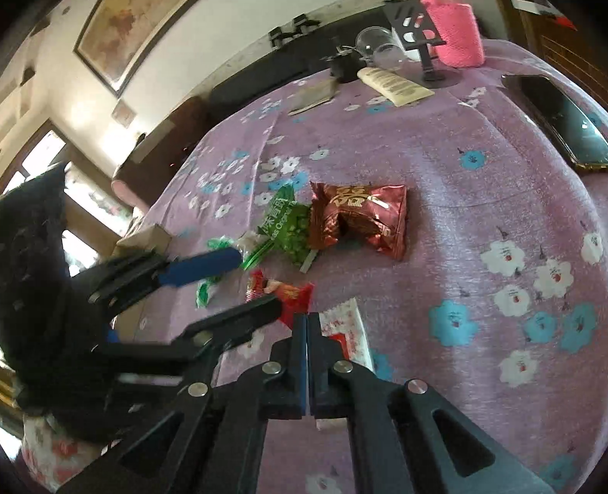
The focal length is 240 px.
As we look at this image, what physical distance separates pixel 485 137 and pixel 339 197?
0.141 meters

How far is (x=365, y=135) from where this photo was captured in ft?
0.707

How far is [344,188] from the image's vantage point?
14.8cm

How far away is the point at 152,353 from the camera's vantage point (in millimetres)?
76

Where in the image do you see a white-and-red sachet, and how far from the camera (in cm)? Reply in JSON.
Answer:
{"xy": [347, 327], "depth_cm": 12.0}

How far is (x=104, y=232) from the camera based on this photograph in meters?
2.313

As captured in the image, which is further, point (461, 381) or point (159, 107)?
point (159, 107)

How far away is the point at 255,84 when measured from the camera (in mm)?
1218

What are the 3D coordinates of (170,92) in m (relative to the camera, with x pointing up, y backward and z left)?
(1.351, -1.485, 1.150)

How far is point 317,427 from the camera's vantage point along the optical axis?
0.099m

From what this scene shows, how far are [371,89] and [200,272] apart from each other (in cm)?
32.5

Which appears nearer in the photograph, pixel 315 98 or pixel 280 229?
pixel 280 229

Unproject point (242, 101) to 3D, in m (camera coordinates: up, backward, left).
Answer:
(0.967, -1.316, 0.402)

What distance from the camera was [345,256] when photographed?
15.3cm

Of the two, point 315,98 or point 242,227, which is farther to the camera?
point 315,98

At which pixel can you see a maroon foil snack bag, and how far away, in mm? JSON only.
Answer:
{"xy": [359, 218], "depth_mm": 135}

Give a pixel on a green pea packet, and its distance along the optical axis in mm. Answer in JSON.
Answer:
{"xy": [289, 227], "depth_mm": 165}

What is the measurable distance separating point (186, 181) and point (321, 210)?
42.8 centimetres

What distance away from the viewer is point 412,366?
3.76 inches

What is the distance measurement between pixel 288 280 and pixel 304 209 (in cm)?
5.2
